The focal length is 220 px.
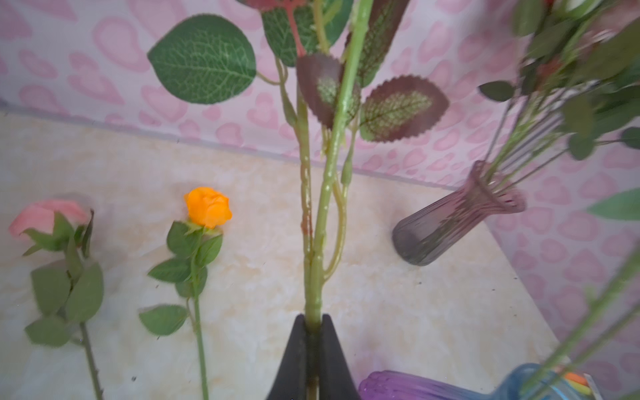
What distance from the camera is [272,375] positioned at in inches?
11.45

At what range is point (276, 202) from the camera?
44.6 centimetres

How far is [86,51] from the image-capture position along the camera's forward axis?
337mm

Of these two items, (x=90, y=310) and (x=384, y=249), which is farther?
(x=384, y=249)

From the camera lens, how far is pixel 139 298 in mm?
284

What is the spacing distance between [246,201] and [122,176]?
19.6 cm

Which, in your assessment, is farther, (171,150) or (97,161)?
(171,150)

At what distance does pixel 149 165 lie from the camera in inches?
15.39

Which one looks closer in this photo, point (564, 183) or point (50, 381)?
point (50, 381)

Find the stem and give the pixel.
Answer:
(325, 207)

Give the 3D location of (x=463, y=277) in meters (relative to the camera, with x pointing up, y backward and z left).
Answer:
(-0.169, -0.524, -0.357)

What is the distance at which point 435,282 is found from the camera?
1.582 ft

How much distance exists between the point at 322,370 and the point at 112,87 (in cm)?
51.6

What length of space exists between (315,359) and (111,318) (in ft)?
1.025

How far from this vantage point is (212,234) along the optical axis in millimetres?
348

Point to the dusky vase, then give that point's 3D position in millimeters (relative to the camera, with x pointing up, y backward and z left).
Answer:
(450,222), at (-38, -402, -251)

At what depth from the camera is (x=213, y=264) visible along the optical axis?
0.340m

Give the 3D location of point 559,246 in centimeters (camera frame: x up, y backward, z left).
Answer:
(-11.2, -58.2, -64.7)

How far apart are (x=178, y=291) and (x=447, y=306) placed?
1.617 feet
